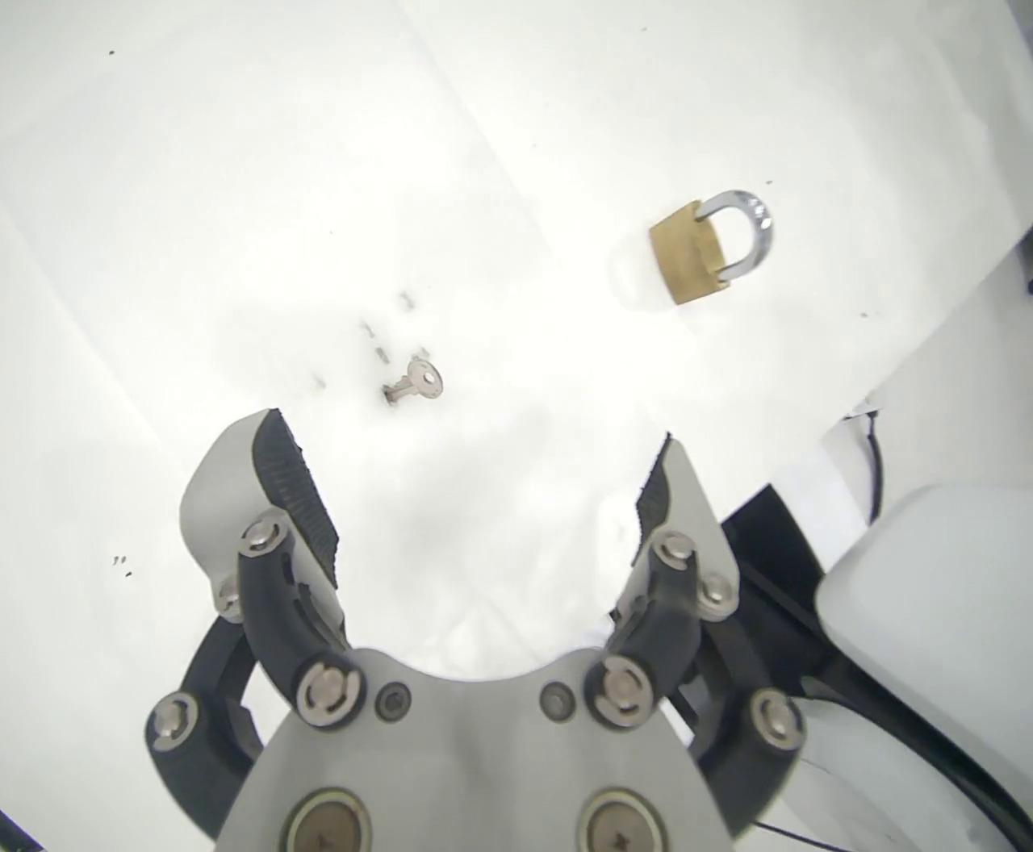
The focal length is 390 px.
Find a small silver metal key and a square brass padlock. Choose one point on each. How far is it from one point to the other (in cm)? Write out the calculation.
Small silver metal key: at (416, 382), depth ≈ 19.0 cm
Square brass padlock: at (688, 254), depth ≈ 18.9 cm
Gap across the image ≈ 15.0 cm
Depth gap = 19.0 - 18.9 = 0.1 cm
Distance = √(gap across the image² + depth gap²) = √(15.0² + 0.1²) = 15.0 cm
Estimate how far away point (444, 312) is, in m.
0.193
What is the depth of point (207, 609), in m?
0.184
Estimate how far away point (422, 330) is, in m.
0.192
